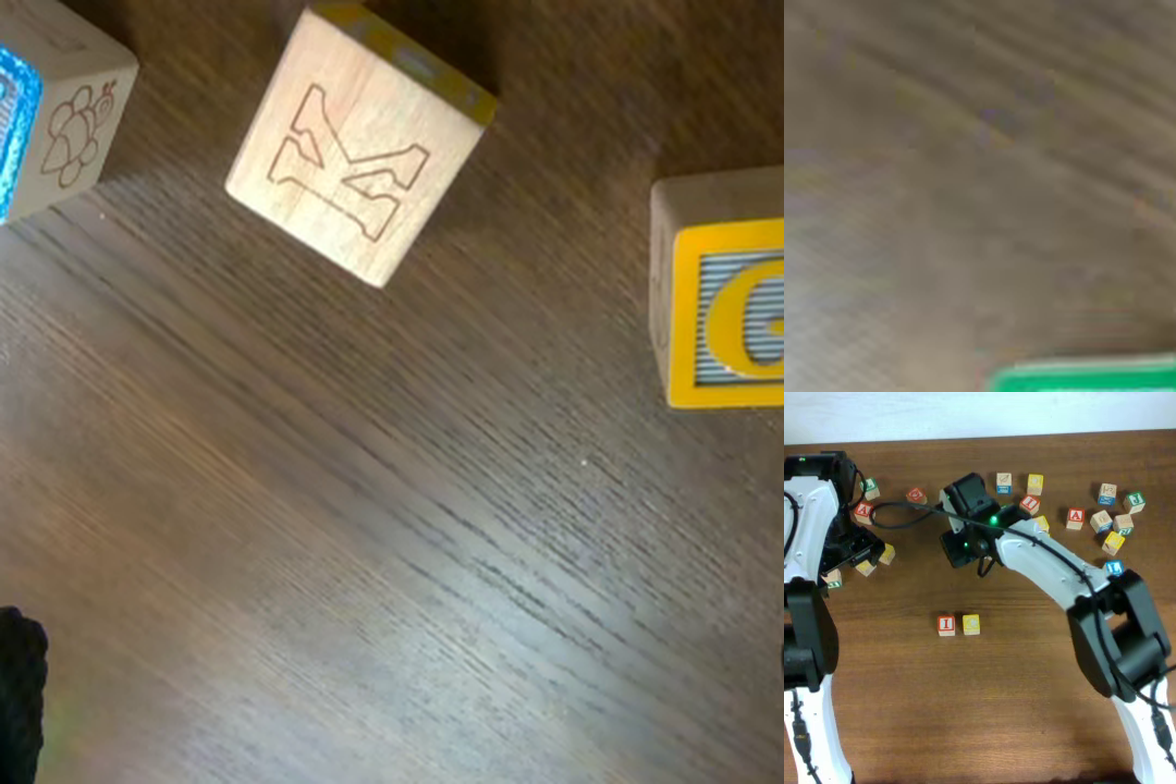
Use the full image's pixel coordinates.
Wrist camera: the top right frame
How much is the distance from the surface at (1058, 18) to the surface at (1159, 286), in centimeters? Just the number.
5.2
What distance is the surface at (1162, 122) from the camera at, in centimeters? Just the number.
14.3
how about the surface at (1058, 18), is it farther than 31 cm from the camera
No
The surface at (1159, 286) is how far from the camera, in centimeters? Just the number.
13.9
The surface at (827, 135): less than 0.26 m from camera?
Yes
